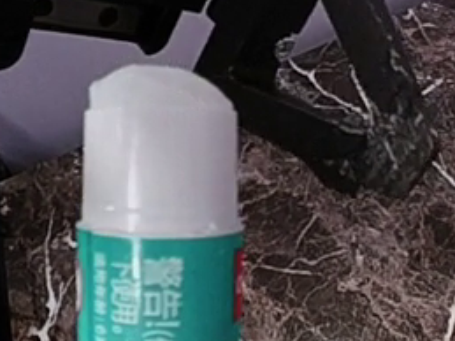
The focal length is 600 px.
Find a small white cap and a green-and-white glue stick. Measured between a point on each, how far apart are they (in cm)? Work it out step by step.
Small white cap: at (160, 125), depth: about 7.4 cm
Green-and-white glue stick: at (160, 222), depth: about 7.3 cm
Offset across the image: about 1.2 cm
Depth offset = 7.4 - 7.3 = 0.1 cm
Total distance = sqrt(offset across the image^2 + depth offset^2) = sqrt(1.2^2 + 0.1^2) = 1.2 cm
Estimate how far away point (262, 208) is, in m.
0.521
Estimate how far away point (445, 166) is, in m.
0.484
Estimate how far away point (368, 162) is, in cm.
11.2
